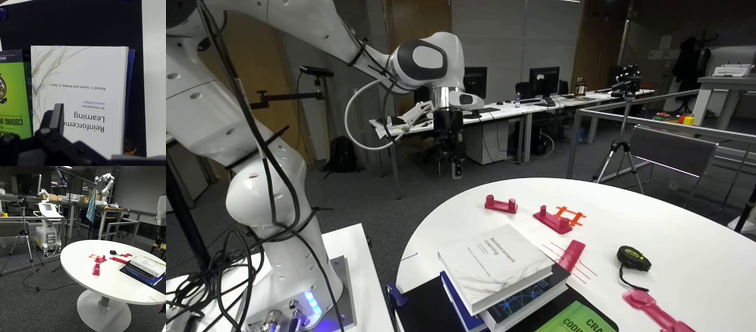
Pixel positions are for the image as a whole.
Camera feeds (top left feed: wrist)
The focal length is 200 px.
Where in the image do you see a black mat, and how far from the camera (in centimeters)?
(69,23), 48.9 centimeters

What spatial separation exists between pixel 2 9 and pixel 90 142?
0.410 m

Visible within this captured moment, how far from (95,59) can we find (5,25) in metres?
0.317

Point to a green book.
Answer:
(1, 104)

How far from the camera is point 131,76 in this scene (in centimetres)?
44.4

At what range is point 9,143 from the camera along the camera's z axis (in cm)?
10.4

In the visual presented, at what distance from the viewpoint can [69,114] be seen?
1.286ft

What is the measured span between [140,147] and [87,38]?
0.298 meters

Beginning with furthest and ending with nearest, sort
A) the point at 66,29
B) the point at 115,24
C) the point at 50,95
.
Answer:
the point at 66,29 > the point at 115,24 > the point at 50,95

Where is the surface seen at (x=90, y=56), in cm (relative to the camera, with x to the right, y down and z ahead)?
(1.3, -4.8, 36.1)

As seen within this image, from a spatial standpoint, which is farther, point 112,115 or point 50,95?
point 50,95

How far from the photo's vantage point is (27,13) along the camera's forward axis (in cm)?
51.7

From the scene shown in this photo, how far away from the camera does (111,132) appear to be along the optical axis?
373mm

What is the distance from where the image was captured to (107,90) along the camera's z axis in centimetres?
36.2

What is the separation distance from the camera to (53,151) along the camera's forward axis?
9.9 centimetres

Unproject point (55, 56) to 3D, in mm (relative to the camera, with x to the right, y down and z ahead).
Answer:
(-53, -51, 381)

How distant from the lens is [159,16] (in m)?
0.431

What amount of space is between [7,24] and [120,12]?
0.987ft

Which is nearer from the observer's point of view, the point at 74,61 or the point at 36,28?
the point at 74,61
